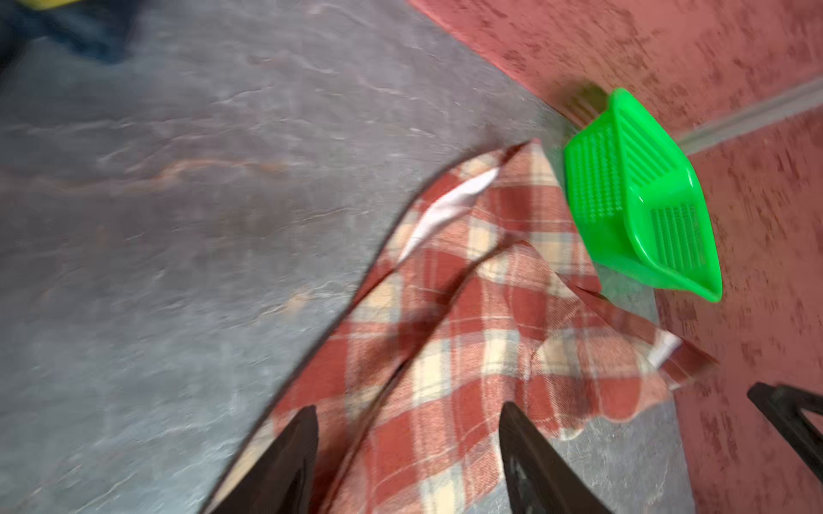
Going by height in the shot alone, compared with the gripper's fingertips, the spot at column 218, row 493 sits lower.
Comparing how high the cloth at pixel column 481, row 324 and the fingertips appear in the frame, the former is higher.
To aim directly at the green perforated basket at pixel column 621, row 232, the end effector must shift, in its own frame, down.
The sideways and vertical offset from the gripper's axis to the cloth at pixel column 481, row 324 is 0.074 metres to the right and 0.096 metres down.
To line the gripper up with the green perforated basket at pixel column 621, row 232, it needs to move 0.286 metres to the right.
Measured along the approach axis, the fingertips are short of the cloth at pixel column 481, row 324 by 0.164 metres.
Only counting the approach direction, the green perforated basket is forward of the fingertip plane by 0.289 metres.
